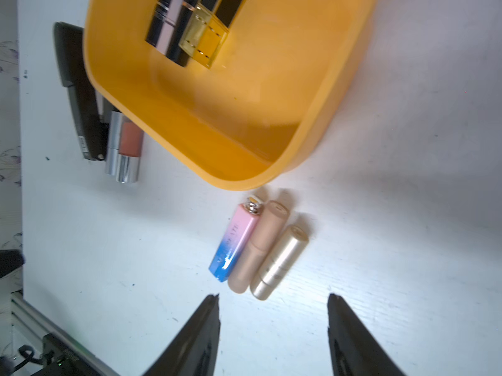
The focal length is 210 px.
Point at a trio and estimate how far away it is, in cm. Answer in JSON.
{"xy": [256, 250], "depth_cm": 17.6}
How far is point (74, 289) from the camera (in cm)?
36.3
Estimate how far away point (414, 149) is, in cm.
14.1
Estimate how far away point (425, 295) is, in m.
0.141
